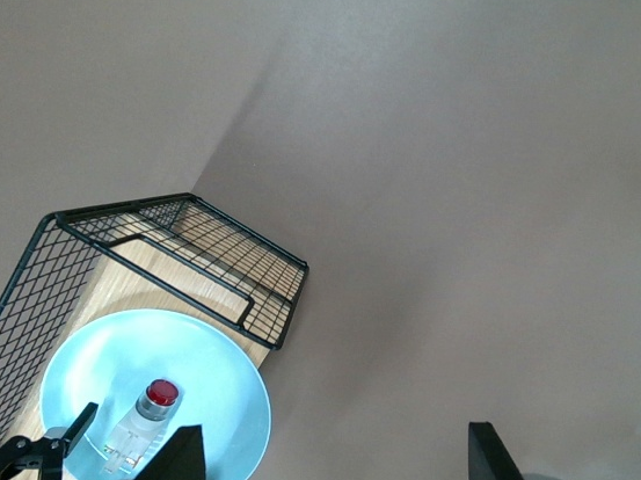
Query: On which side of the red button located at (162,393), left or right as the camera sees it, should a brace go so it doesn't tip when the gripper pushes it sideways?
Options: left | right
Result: left
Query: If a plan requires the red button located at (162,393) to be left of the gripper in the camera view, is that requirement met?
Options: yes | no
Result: yes
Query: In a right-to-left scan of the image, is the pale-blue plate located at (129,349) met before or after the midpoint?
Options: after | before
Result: after
